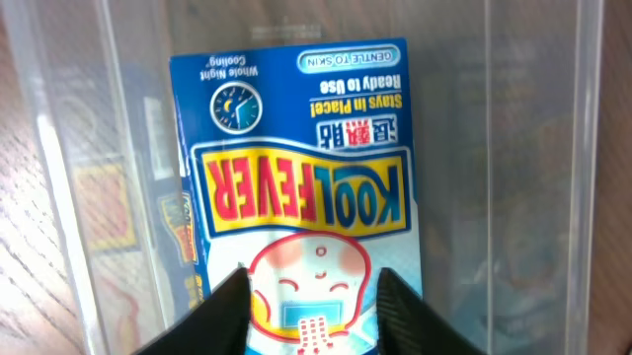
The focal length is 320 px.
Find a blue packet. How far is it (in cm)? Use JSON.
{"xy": [294, 122], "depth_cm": 12.7}
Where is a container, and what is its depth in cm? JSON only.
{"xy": [504, 54], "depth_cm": 18.9}
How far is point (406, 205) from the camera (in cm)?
13.9
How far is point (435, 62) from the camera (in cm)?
18.1
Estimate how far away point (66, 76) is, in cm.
14.2
